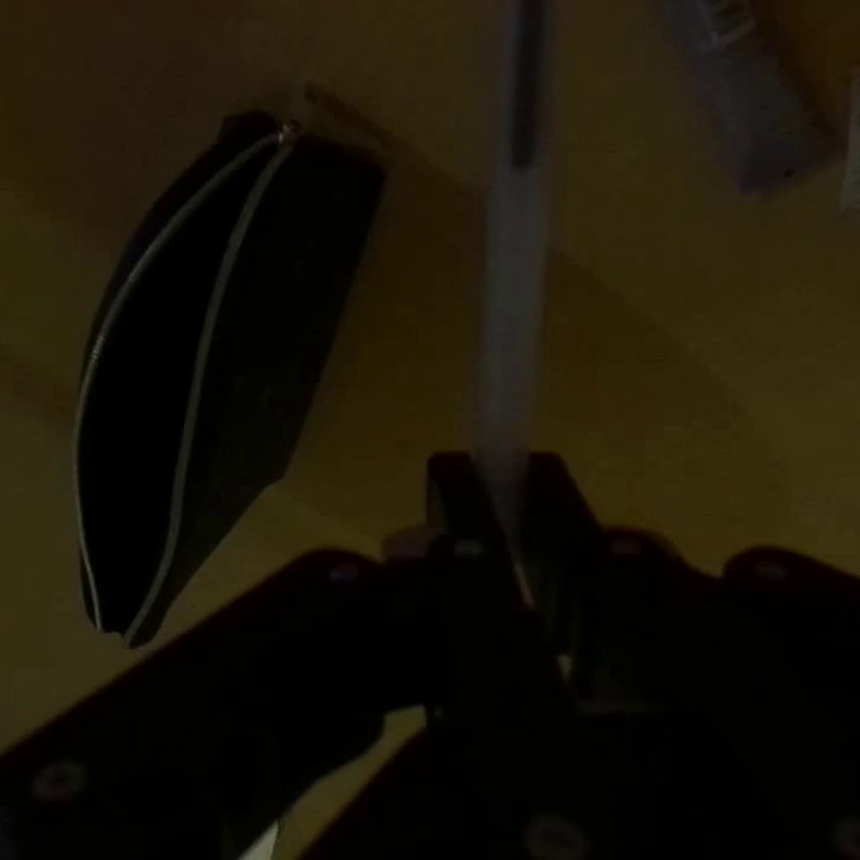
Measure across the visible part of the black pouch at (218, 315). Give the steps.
True size ≈ 16.2 cm
Endpoints: (106, 631), (286, 125)
Size in pixels = √((286 − 106)² + (631 − 125)²) = 537 px
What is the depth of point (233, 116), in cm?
31.0
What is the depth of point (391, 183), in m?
0.311
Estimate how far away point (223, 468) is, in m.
0.268
